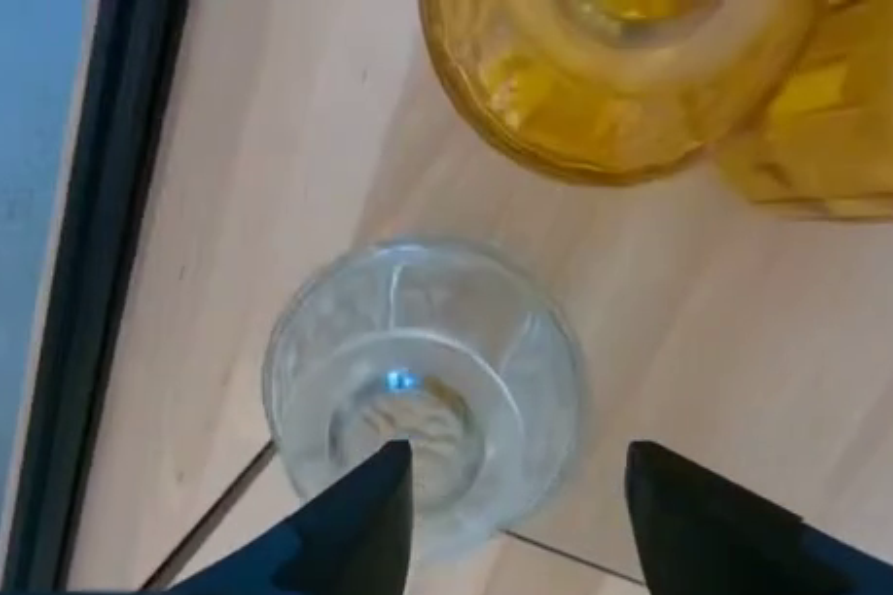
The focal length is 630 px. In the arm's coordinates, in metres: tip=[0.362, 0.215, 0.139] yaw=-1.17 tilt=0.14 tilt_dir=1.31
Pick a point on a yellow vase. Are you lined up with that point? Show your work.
Yellow vase: pixel (600, 86)
Where the gripper would land: (526, 340)
Offset right in the image ~ 0.011 m
Offset up in the image ~ 0.061 m
Image right, in the arm's axes = (cos(yaw), sin(yaw)) = (cos(-1.17), sin(-1.17)) = (0.390, -0.921)
Image up, in the arm's axes = (-sin(yaw), cos(yaw)) = (0.921, 0.390)
Move = offset right * image right + offset up * image up = 0.011 * (0.390, -0.921) + 0.061 * (0.921, 0.390) = (0.060, 0.014) m
Target = tip + move = (0.362, 0.215) + (0.060, 0.014) = (0.422, 0.229) m
Distance to move = sqrt(0.060**2 + 0.014**2) = 0.062 m
Lined up (within 0.02 m)? 0.062 >= 0.02, so no
